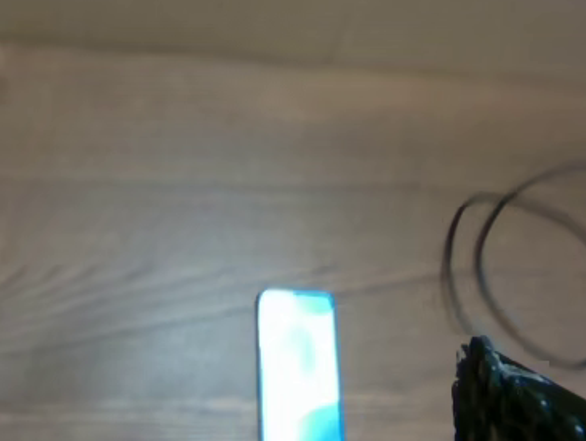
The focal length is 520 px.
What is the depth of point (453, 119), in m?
0.644
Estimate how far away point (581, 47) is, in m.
0.637
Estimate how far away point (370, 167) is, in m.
0.593
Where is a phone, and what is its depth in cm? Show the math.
Position in the image: (300, 371)
Edge pixels: (260, 382), (338, 379)
Apparent size = √((338 - 260)² + (382 - 379)²) = 78 px
Actual size ≈ 7.4 cm
Distance from the camera = focal length × actual size / apparent size = 520 × 7.4 / 78 = 49.3 cm
